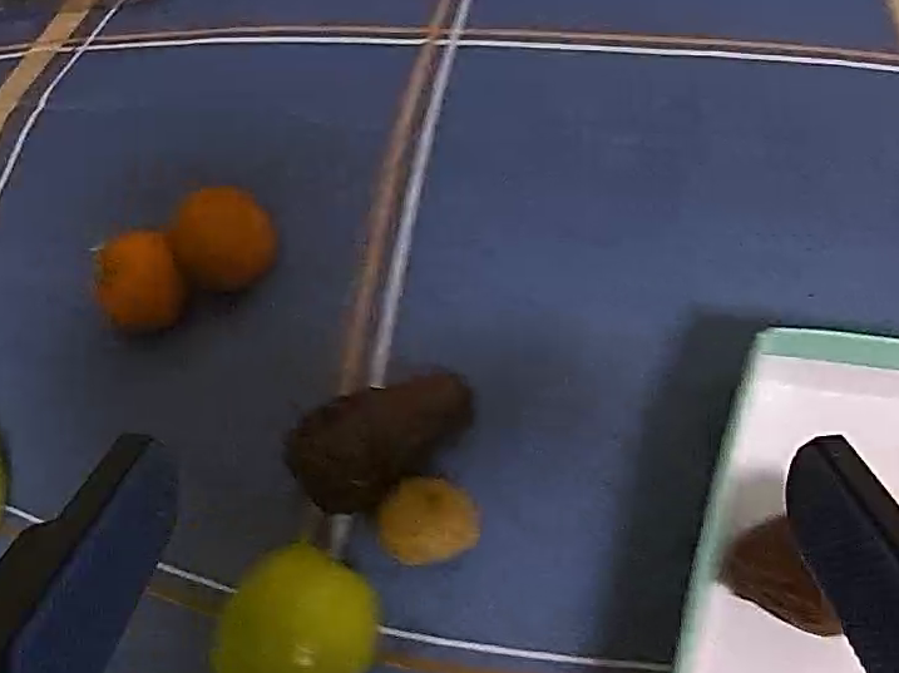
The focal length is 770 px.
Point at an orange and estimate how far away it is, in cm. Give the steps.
Location: (226, 245)
Edge pixels: (192, 193), (251, 282)
Size in the image = √((251 - 192)² + (282 - 193)²) = 107 px
True size ≈ 3.6 cm
Distance = focal length × true size / size in the image = 770 × 3.6 / 107 = 25.9 cm
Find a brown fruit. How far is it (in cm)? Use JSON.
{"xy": [769, 573], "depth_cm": 16.3}
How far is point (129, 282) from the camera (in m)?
0.23
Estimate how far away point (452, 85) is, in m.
0.30
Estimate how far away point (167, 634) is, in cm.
19.2
